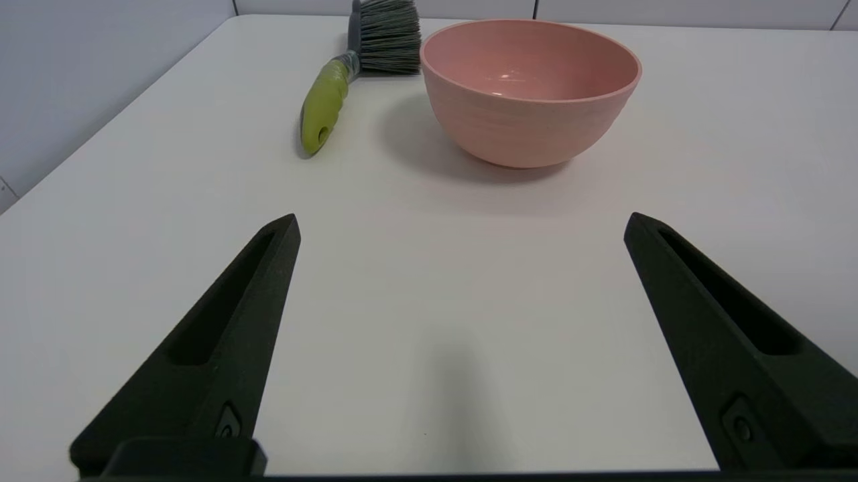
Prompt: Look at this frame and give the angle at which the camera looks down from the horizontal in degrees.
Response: 43 deg

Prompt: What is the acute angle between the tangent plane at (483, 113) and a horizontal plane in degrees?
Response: 78 deg

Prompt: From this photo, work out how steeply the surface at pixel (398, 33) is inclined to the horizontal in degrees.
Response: 25 deg

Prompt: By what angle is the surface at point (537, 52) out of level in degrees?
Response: 74 deg

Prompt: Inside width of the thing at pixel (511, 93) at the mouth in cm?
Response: 14.1 cm

